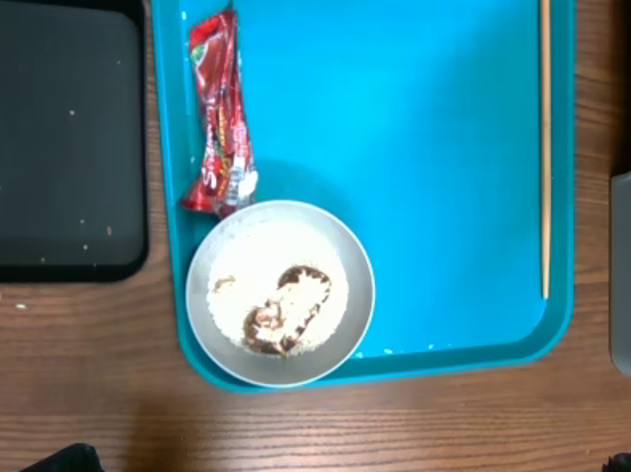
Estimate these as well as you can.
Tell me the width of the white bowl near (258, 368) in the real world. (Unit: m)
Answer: 0.123m
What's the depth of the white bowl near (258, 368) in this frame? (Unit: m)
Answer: 0.346m
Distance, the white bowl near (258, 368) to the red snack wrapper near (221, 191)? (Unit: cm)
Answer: 11.8cm
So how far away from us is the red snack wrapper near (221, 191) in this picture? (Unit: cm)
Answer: 32.8cm
